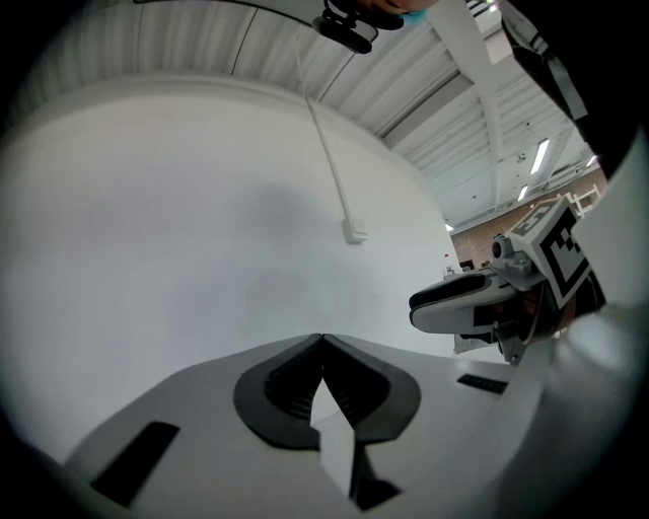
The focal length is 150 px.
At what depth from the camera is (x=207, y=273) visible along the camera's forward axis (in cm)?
29.3

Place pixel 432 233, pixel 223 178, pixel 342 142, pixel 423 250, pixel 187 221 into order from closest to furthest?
pixel 187 221 < pixel 223 178 < pixel 342 142 < pixel 423 250 < pixel 432 233

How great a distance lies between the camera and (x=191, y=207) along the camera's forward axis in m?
0.302

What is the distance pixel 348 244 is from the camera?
21.55 inches

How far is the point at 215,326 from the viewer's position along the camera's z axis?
27.2 cm

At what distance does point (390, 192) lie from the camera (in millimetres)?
923

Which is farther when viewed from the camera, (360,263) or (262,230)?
(360,263)

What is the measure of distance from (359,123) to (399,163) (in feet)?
1.866

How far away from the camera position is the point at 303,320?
1.252 feet

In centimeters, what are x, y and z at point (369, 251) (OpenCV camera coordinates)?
(18.7, -2.9, 60.3)

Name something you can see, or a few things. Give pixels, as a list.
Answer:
- cable [339, 184]

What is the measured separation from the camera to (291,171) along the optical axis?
0.506m

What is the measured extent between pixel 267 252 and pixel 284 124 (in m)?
0.658

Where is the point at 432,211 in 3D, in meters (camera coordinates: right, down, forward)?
(1.237, -0.543, 1.480)

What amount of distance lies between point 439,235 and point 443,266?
0.380 metres

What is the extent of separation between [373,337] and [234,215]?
580 millimetres

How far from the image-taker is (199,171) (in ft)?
1.081
